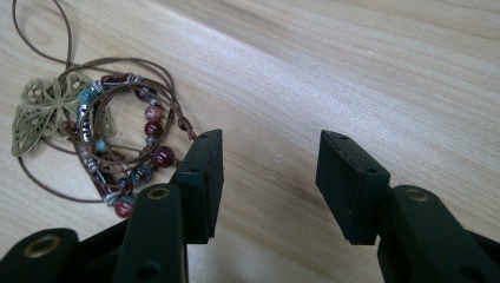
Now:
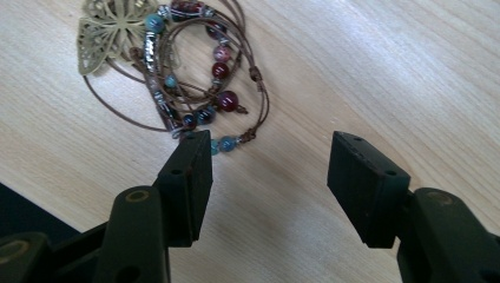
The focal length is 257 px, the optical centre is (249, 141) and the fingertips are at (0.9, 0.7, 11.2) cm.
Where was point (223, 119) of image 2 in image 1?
[160, 177]
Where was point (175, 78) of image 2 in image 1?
[105, 141]
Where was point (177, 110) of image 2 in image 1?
[111, 173]
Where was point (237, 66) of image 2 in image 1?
[170, 123]
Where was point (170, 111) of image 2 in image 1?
[103, 176]
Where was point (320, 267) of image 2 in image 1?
out of view
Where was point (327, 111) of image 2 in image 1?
[268, 150]
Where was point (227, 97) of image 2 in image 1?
[161, 152]
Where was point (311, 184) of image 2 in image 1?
[263, 230]
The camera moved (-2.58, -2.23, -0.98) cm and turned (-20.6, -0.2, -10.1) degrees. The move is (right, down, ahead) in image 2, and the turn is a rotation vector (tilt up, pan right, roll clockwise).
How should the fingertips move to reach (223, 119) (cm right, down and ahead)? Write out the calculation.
Same point in image 1: (160, 177)
Lens distortion: small
Without the rotation = (160, 177) rotated by (20.6, 0.2, 10.1) degrees = (162, 67)
Parallax in x = 162 - 223 = -61 px
Pixels from centre = 162 - 249 = -87 px
Depth = (focal length * move right - pixels from centre * move ahead) / parallax = (257 * (-2.58) - (-87) * (-0.98)) / (-61) = (-663.06 - 85.26) / (-61) = -748.32 / (-61) = 12.3 cm
Right of the camera = (x - centre x) * depth / focal length = (223 - 249) * 12.3 / 257 = -1.2 cm
Down from the camera = (y - centre y) * depth / focal length = (119 - 141) * 12.3 / 257 = -1.1 cm
From the fingertips = (right, down, depth) - fingertips = (-1.2, -1.1, 12.3) - (0.9, 0.7, 11.2) = (-2.1, -1.8, 1.1) cm
Between the fingers? no
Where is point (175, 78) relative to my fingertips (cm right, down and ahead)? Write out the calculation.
Same point in image 1: (105, 141)
Lens distortion: small
Without the rotation = (105, 141) rotated by (20.6, 0.2, 10.1) degrees = (105, 16)
Parallax in x = 105 - 175 = -70 px
Pixels from centre = 105 - 249 = -144 px
Depth = (focal length * move right - pixels from centre * move ahead) / parallax = (257 * (-2.58) - (-144) * (-0.98)) / (-70) = (-663.06 - 141.12) / (-70) = -804.18 / (-70) = 11.5 cm
Right of the camera = (x - centre x) * depth / focal length = (175 - 249) * 11.5 / 257 = -3.3 cm
Down from the camera = (y - centre y) * depth / focal length = (78 - 141) * 11.5 / 257 = -2.8 cm
From the fingertips = (right, down, depth) - fingertips = (-3.3, -2.8, 11.5) - (0.9, 0.7, 11.2) = (-4.2, -3.5, 0.3) cm
Between the fingers? no
